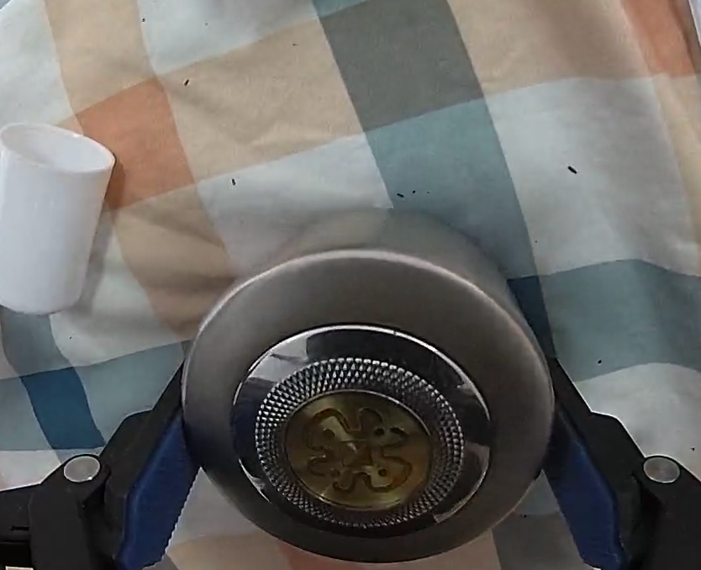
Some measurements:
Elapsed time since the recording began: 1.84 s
1. The silver tin at [370, 407] is how far from the camera?
It's roughly 7.8 centimeters from the lens.
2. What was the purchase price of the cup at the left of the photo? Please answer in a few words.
The photo cannot tell.
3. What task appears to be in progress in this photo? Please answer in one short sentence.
The gripper appears to be grasping a round metallic container.
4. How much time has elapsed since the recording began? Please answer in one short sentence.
The elapsed time since the recording began is 1.84 s.
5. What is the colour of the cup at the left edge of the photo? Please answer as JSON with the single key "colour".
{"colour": "white"}
6. What depth would a depth sensor at the camera report for point [341, 409]?
About 7.9 centimeters from the camera.
